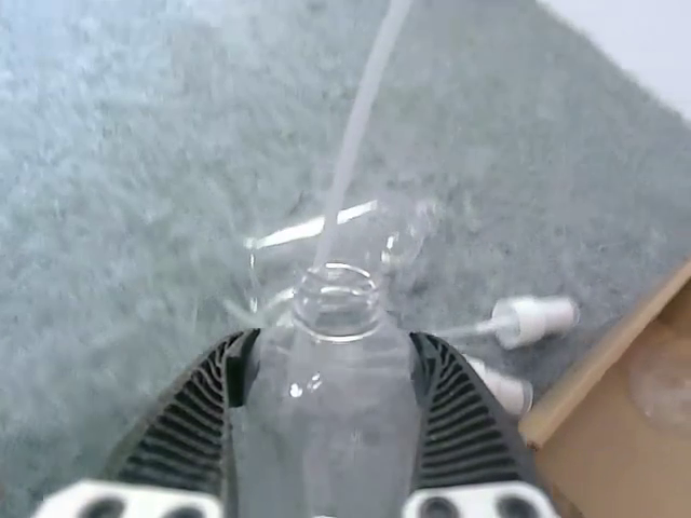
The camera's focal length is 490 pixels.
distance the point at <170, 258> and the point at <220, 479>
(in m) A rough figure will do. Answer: About 0.19 m.
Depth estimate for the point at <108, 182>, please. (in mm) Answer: About 274 mm.
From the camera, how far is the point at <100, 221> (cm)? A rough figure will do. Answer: About 26 cm.
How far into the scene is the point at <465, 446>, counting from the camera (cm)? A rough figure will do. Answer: About 9 cm.
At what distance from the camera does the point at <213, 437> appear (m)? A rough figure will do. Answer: About 0.09 m.
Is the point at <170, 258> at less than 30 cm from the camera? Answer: Yes.
